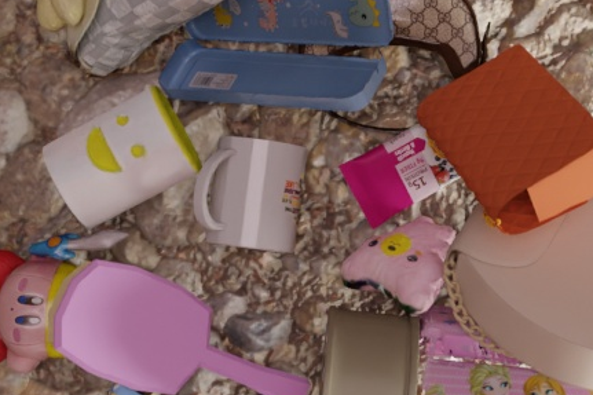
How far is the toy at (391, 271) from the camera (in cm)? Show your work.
Edge pixels: (347, 255), (440, 295)
Real size ≈ 8.6 cm
Size in the image = √((440 − 347)² + (295 − 255)²) = 101 px
Focal length ≈ 1260 px
Distance = focal length × real size ÷ size in the image = 1260 × 8.6 ÷ 101 = 107.3 cm
